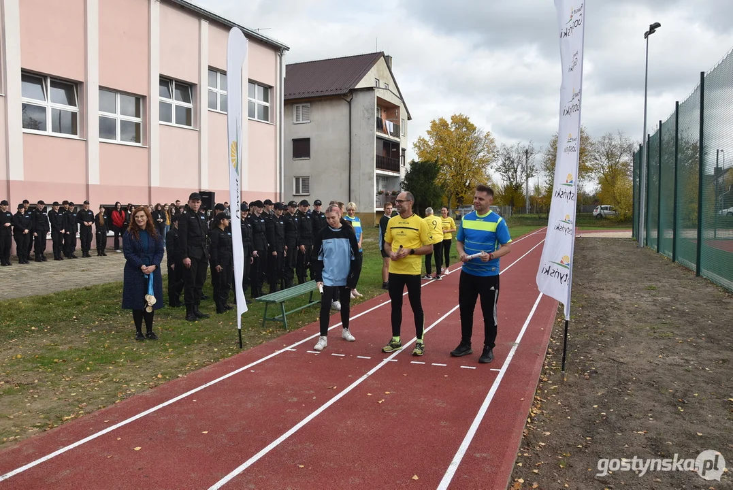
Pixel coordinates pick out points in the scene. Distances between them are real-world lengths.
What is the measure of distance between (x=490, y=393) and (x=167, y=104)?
65.7ft

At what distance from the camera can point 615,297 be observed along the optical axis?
11969 millimetres

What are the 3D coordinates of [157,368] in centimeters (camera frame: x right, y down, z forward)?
(-253, 150, 682)

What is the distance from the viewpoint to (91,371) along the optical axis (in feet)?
21.9

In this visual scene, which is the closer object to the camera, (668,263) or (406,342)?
(406,342)

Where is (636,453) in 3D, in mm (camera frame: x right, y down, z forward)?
(2167, 1677, 4523)

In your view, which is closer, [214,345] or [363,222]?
[214,345]

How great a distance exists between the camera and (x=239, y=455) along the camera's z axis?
445cm

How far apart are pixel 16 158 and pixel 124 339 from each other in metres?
11.5

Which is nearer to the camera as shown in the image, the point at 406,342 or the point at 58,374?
the point at 58,374

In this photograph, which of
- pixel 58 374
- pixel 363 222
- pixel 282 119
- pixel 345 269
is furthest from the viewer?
pixel 363 222

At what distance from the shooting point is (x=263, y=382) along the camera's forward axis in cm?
632

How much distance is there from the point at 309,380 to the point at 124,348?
9.90ft

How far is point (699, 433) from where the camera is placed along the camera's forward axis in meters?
4.87

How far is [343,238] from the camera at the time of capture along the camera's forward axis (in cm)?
789

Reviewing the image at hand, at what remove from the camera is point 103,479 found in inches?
160

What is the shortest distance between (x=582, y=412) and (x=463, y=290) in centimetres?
219

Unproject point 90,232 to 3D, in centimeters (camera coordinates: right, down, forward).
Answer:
(-894, -41, 1825)

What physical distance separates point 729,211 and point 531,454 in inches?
415

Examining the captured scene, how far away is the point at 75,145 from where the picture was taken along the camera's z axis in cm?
1848

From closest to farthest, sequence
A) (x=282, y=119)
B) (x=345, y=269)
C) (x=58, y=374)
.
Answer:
1. (x=58, y=374)
2. (x=345, y=269)
3. (x=282, y=119)

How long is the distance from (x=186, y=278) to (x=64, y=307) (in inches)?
101

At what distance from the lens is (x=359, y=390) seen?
19.7 ft
